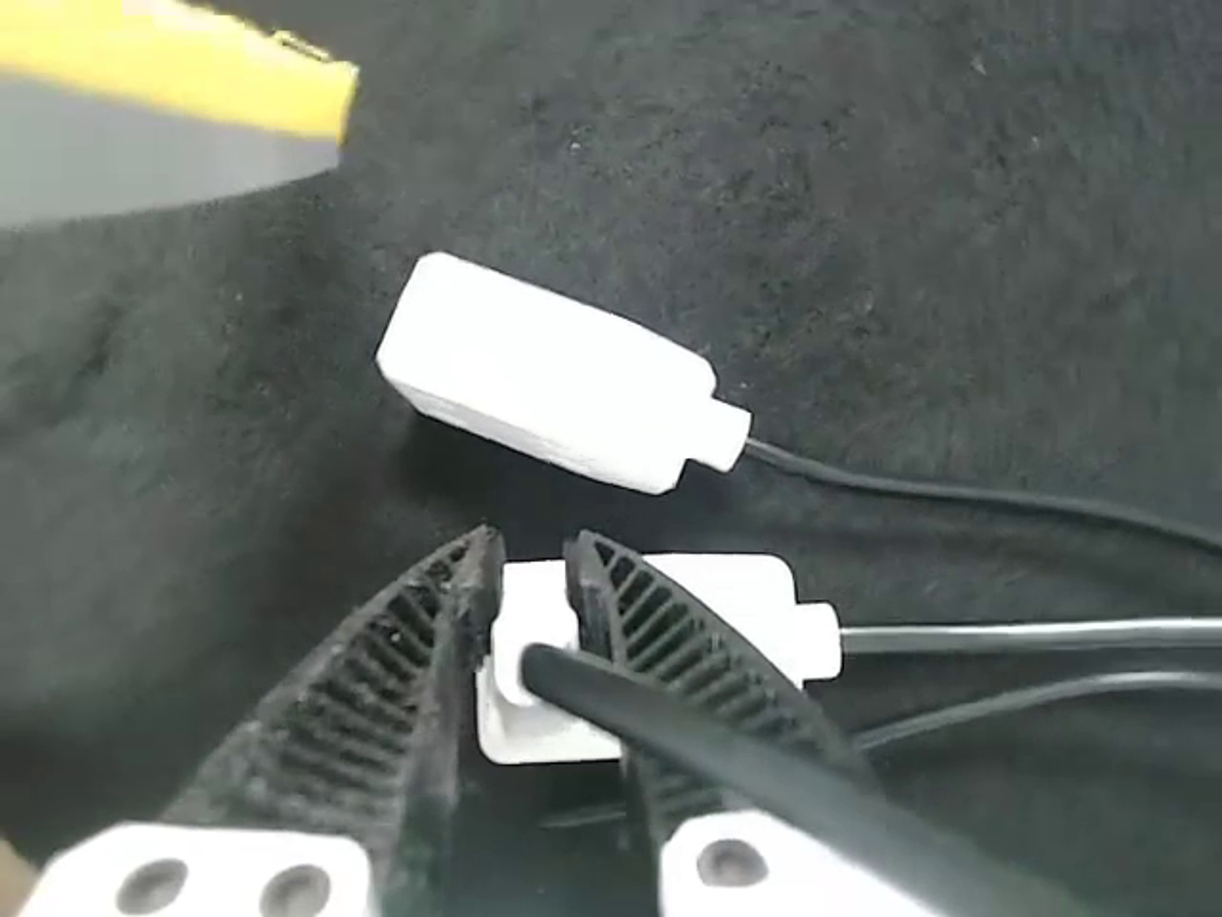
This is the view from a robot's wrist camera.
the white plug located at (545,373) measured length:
2in
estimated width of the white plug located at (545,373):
1in
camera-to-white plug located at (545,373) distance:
5in
